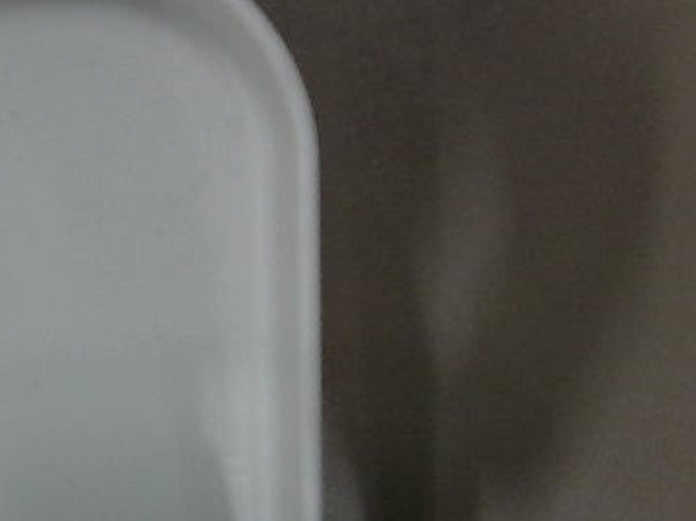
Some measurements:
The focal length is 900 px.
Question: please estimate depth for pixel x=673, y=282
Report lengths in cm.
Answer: 15.7 centimeters

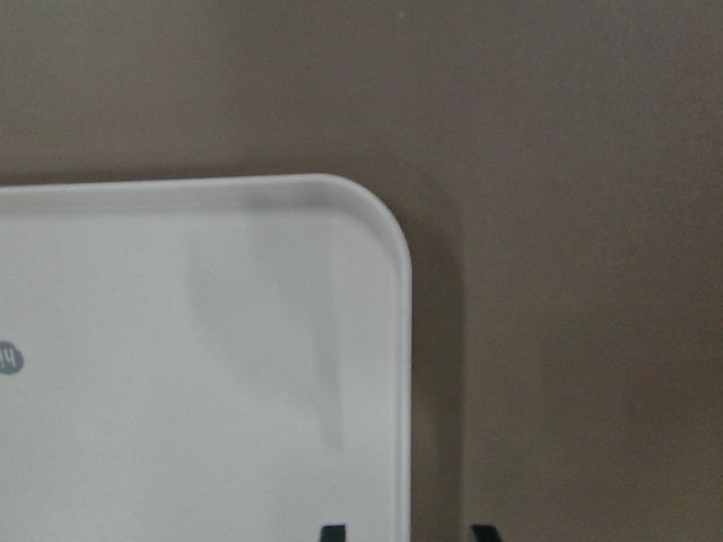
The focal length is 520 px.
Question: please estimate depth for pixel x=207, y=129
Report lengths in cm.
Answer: 20.8 centimeters

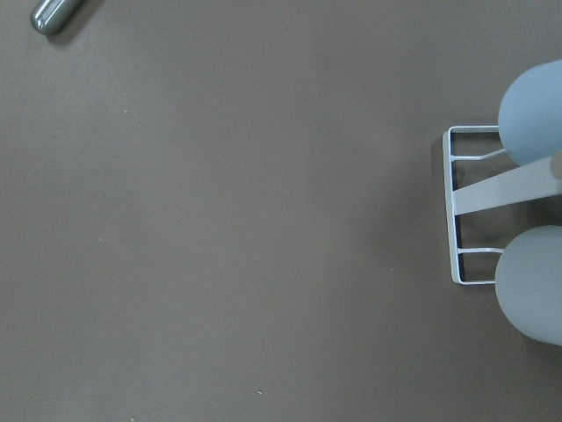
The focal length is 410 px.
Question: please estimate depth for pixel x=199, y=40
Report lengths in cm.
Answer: 37.4 centimeters

